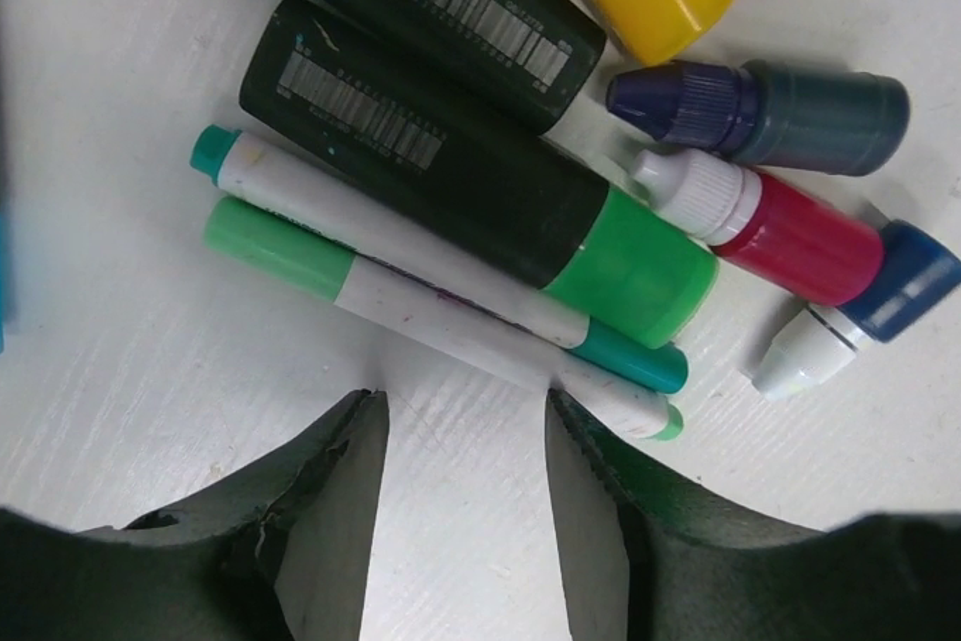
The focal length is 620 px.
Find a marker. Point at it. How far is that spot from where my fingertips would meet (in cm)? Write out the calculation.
Where the fingertips would meet: pixel (463, 404), depth ≈ 14.9 cm
Marker: pixel (292, 254), depth ≈ 12.7 cm
Ahead = object depth - fingertip depth = 12.7 - 14.9 = -2.2 cm
Right of the fingertips ≈ -3.5 cm
Down from the fingertips ≈ -3.4 cm
Total distance = √(ahead² + right² + down²) = √((-2.2)² + (-3.5)² + (-3.4)²) = 5.4 cm
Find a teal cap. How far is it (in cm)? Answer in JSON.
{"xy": [218, 139], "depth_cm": 12.0}
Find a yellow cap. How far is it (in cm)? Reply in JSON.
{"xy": [658, 14], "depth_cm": 11.2}
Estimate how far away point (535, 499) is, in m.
0.172
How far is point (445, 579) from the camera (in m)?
0.180
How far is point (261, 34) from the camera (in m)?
0.112
